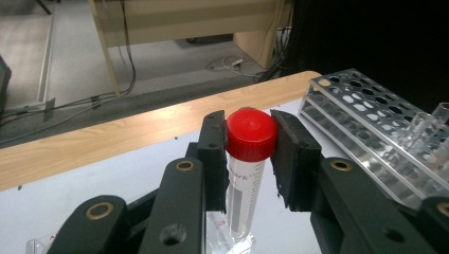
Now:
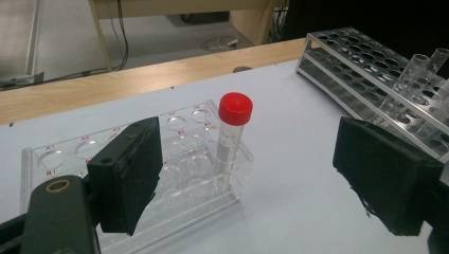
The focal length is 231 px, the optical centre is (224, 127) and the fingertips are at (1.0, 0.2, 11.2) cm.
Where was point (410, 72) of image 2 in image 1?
[413, 128]
